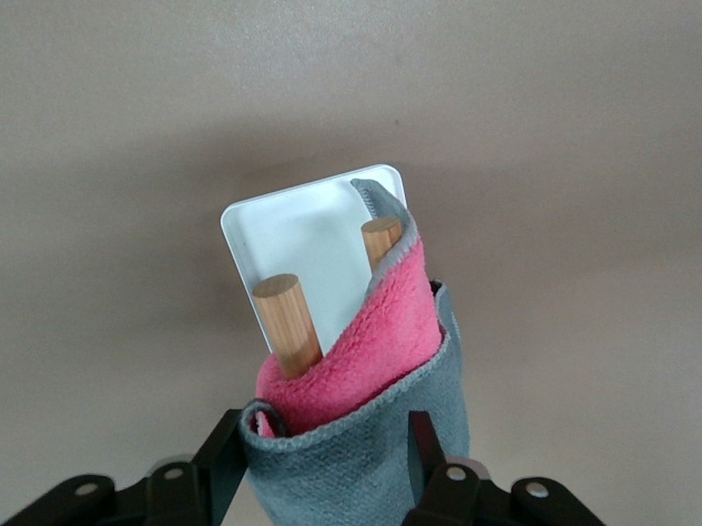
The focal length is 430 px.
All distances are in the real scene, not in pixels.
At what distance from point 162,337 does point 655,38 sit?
34.2cm

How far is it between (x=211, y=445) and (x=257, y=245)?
13.7 centimetres

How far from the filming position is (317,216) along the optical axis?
24.8cm

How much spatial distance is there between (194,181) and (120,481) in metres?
0.228

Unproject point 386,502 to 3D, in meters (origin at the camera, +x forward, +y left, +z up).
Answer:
(0.152, -0.013, -0.086)

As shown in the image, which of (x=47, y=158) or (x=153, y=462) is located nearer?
(x=47, y=158)

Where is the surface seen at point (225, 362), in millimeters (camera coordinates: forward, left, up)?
(282, 82, -65)

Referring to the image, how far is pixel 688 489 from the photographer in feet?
1.379

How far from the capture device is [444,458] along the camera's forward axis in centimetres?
12.2

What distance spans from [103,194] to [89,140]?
0.093ft

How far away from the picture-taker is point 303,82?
0.737 ft

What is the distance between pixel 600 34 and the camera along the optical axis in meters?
0.239

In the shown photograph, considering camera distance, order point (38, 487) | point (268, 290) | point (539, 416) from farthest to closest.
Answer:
point (539, 416) > point (38, 487) > point (268, 290)

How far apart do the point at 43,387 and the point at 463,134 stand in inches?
11.83

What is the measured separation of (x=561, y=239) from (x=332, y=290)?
157 mm

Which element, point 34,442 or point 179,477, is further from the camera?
point 34,442

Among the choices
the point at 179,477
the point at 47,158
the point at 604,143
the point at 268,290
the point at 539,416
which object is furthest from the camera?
the point at 539,416

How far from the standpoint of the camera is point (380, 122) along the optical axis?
239 millimetres

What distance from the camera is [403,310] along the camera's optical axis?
14.8 cm

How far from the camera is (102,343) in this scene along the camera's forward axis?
263 millimetres

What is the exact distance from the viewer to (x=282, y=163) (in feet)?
0.784

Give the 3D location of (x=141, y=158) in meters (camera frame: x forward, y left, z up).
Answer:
(0.227, 0.110, 0.055)

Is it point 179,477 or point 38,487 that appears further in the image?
point 38,487
